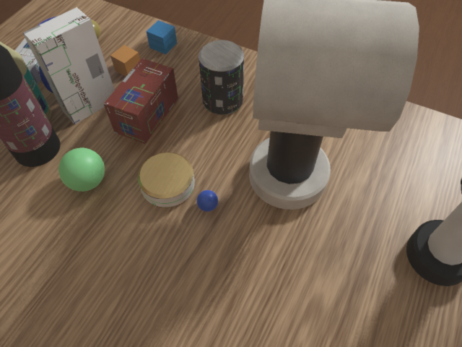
<question>how far apart the spot at pixel (x=184, y=180) and the block located at (x=125, y=60)
[m]</question>
<answer>0.292m</answer>
<question>the depth at the block located at (x=125, y=60), in m?</question>
<answer>0.757m</answer>
<question>Tell me if the can located at (x=221, y=76) is beyond 0.92m from the camera.</question>
<answer>no</answer>
<question>What's the distance from my viewpoint to the spot at pixel (x=216, y=47), in m?</question>
<answer>0.666m</answer>
<question>So how far away from us is the spot at pixel (x=105, y=309) in this picture, in m?</question>
<answer>0.542m</answer>
<question>what is distance of the box located at (x=72, y=63) to the camera
[m]</question>
<answer>0.637m</answer>
<question>Camera-to-spot at pixel (x=232, y=142) range, in m?</question>
<answer>0.696m</answer>
<question>Guess how far the spot at pixel (x=146, y=169) is from the lens. [m]</question>
<answer>0.624m</answer>
